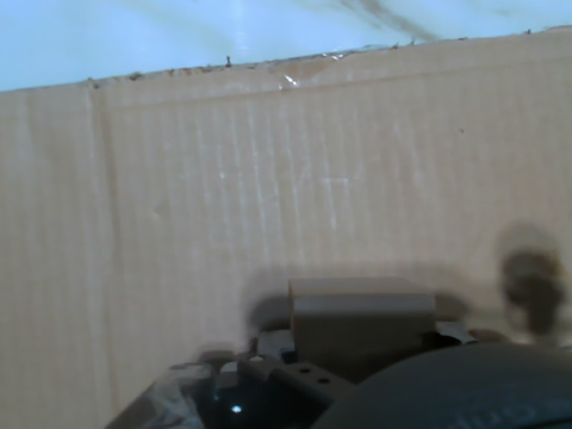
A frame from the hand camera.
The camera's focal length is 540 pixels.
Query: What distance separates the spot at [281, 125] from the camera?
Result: 9.6 inches
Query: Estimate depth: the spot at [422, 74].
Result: 9.8 inches
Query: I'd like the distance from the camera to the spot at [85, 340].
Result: 9.2 inches
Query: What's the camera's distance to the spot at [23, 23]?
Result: 9.5 inches
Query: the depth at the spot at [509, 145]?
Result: 9.8 inches
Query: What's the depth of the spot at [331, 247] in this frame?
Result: 9.5 inches
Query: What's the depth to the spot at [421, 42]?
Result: 9.8 inches
